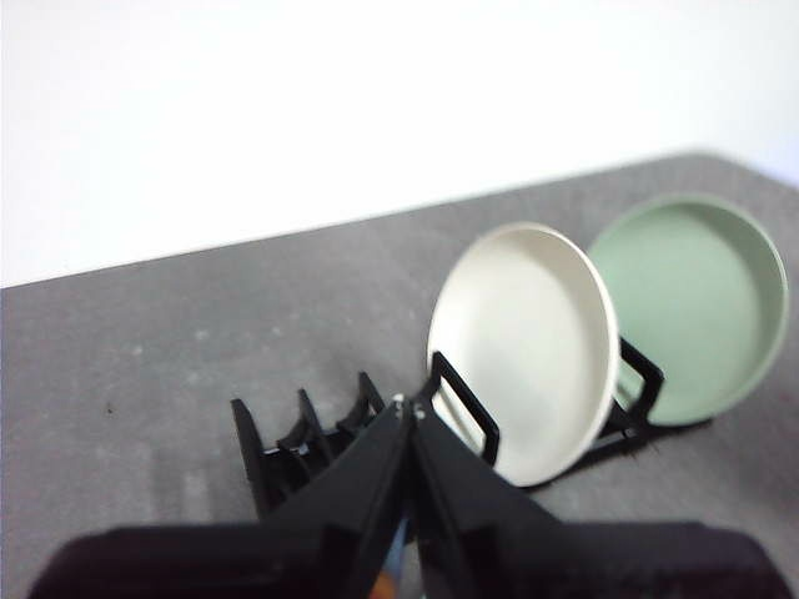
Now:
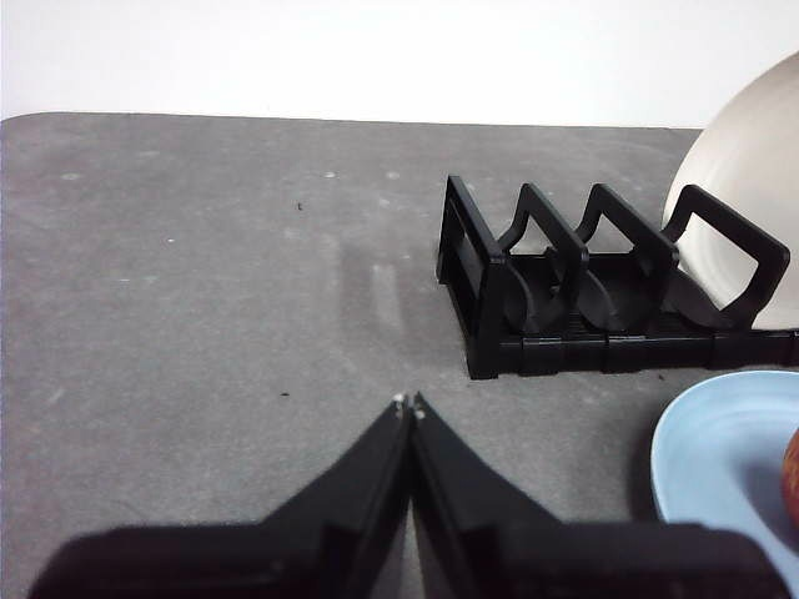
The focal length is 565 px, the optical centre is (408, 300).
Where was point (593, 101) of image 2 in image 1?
[384, 192]
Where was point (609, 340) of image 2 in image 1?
hidden
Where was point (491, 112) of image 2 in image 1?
[294, 220]
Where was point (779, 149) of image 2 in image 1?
[496, 311]
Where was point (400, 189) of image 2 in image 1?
[208, 353]
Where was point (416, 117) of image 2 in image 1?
[222, 239]
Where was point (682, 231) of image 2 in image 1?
[437, 387]
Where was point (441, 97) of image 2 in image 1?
[242, 218]
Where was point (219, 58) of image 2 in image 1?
[1, 234]
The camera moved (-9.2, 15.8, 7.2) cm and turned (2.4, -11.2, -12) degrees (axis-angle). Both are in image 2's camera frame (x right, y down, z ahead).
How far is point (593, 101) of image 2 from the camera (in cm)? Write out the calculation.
Match in image 1: (384, 192)
Lens distortion: small
With the camera's turn undone = (384, 192) rotated by (-2.4, 11.2, 12) degrees = (515, 224)
Shift in y = 224 - 101 = 123 px
Pixels from centre = 224 - 300 = -76 px
Depth = (focal length · move down - pixels from centre · move ahead) / shift = (565 · 15.8 - (-76) · 7.2) / 123 = (8927 - (-547.2)) / 123 = 9474.2 / 123 = 77.0 cm
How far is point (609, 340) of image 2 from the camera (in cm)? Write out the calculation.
Match in image 1: hidden, so can't triangulate
Depth ≈ 32.8 cm
